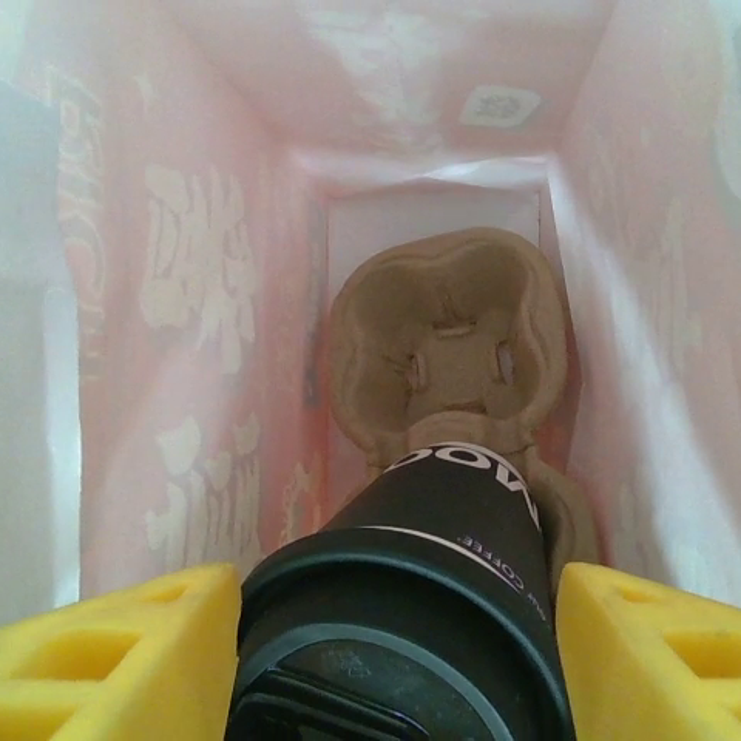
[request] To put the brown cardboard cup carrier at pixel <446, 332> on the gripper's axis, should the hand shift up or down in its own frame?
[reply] down
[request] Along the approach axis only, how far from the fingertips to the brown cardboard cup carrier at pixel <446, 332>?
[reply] about 19.2 centimeters
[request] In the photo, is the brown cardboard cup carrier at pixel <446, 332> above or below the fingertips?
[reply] above
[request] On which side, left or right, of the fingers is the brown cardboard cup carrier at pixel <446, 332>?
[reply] right
